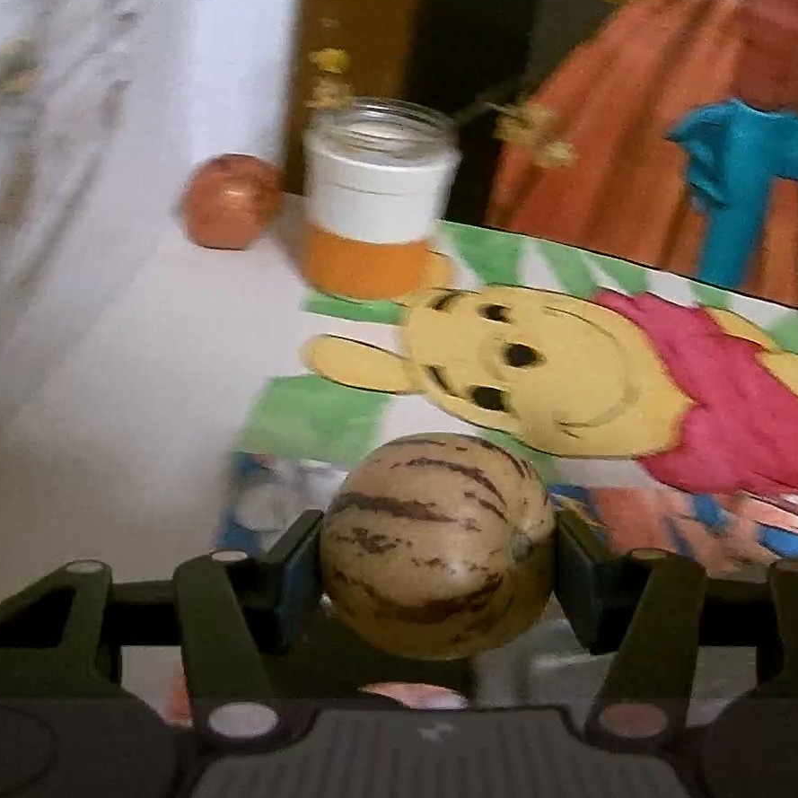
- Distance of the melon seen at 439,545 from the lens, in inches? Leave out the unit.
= 4.8
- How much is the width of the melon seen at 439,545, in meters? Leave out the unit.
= 0.048
